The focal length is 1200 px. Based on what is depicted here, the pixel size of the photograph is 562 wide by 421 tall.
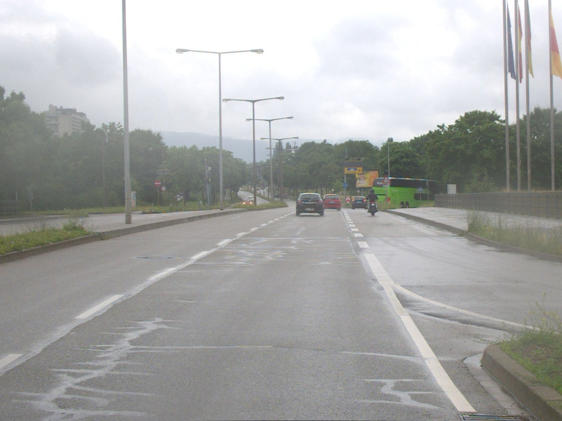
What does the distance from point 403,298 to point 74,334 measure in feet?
18.3

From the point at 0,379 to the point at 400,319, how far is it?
5.64m

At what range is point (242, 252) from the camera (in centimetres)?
2677

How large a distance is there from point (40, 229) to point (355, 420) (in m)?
20.1

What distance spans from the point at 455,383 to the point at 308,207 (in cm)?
6285

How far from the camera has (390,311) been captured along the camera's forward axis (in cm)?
1448

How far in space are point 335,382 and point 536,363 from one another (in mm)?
1577

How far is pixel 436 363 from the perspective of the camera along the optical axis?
34.0ft

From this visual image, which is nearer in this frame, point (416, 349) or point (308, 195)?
point (416, 349)

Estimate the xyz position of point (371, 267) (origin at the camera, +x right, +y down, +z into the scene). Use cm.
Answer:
(171, 107, 2268)

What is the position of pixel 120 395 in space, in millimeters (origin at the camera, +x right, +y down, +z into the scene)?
(-1141, 1308, 8587)

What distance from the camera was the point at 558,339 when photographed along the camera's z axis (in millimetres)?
10480

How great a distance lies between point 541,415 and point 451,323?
17.0 feet

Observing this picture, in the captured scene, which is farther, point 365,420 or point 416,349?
point 416,349

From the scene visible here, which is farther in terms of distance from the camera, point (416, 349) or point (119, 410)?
point (416, 349)

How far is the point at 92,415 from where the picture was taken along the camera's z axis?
7.90 m

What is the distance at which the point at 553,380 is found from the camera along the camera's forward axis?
862cm

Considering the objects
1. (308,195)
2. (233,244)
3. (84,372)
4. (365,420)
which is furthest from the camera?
(308,195)

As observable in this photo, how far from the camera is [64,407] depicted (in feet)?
26.6

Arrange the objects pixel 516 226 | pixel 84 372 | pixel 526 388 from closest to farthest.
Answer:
pixel 526 388 < pixel 84 372 < pixel 516 226

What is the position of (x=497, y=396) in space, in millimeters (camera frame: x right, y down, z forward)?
(1570, 1339, 8697)

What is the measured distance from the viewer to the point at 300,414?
786 centimetres

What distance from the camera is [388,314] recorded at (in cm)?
1416
